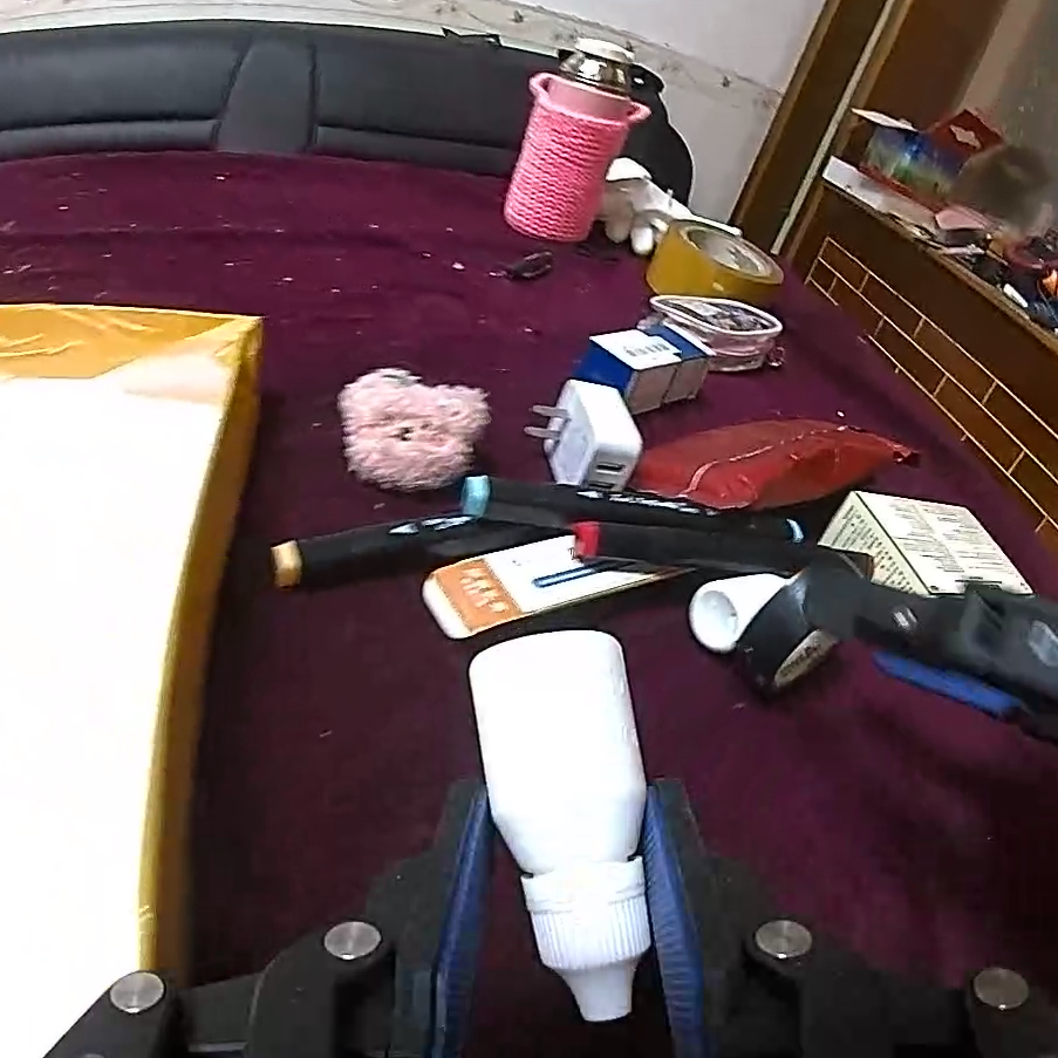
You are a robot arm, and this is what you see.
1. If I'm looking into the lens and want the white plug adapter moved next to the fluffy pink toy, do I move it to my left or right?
right
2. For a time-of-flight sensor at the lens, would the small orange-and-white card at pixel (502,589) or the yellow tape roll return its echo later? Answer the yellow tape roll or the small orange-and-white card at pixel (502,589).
the yellow tape roll
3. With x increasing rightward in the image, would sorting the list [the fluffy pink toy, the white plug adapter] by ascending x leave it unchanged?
yes
